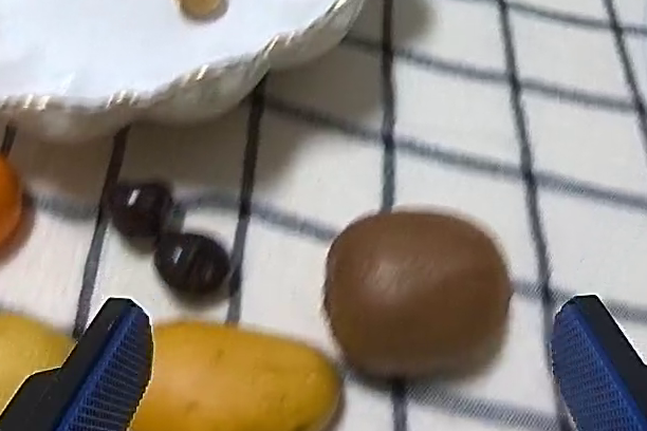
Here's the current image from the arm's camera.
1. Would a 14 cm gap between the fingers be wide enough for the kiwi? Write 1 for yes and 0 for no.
1
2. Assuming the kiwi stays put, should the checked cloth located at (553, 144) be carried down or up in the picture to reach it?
down
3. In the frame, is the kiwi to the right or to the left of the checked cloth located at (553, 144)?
left
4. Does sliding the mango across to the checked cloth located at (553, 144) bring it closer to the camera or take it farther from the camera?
farther
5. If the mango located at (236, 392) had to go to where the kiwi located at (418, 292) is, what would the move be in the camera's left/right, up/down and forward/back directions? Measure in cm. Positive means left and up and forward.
[-5.5, 3.0, 1.0]
